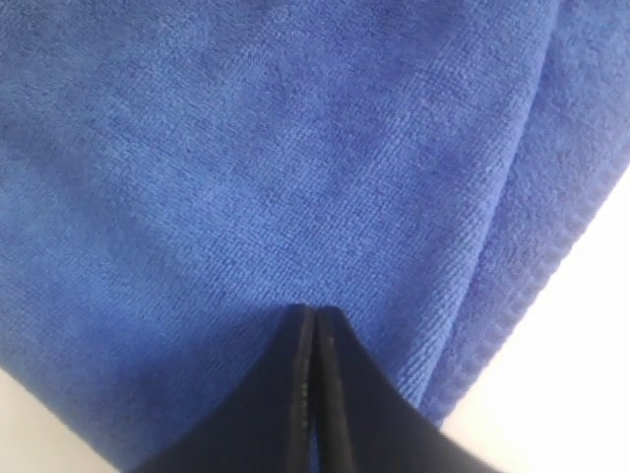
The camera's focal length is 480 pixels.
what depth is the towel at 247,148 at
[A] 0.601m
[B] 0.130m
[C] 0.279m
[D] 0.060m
[B] 0.130m
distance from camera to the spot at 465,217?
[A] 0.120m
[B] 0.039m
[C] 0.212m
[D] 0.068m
[A] 0.120m
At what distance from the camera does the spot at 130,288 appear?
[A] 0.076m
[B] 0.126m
[B] 0.126m
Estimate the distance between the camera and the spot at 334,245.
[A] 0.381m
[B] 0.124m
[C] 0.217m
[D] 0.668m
[B] 0.124m
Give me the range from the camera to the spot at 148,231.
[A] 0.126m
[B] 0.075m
[A] 0.126m
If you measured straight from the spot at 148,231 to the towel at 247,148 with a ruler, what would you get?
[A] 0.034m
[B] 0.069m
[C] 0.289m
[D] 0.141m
[A] 0.034m
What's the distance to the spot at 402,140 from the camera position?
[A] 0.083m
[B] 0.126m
[B] 0.126m
